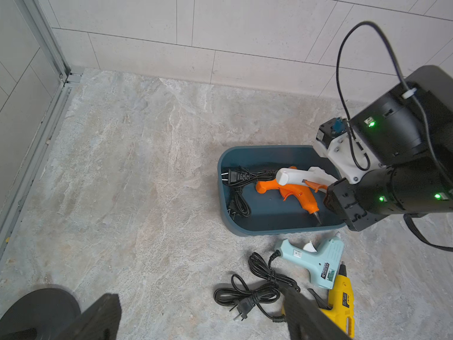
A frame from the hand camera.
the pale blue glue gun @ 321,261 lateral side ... Right.
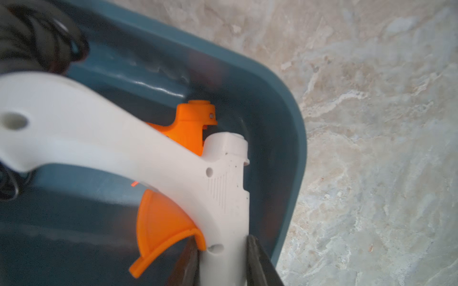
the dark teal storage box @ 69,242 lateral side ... Left.
